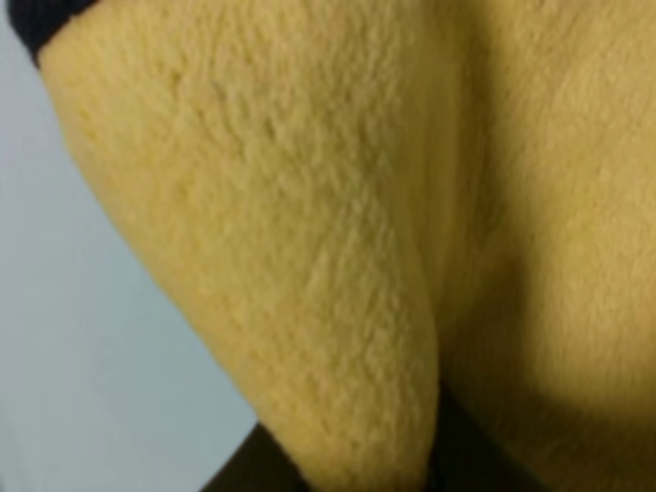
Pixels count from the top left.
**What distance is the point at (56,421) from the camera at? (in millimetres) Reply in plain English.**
Relative to the camera, the point at (56,421) sits at a depth of 217 millimetres.

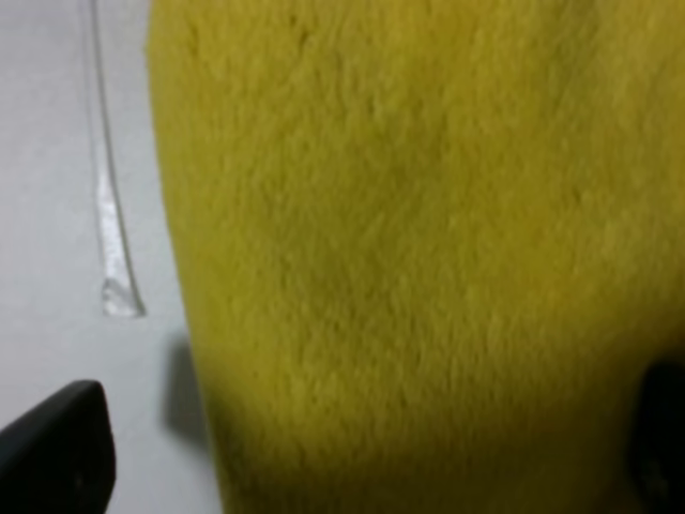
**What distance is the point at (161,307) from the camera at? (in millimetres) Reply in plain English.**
Relative to the camera, the point at (161,307) sits at a depth of 141 millimetres.

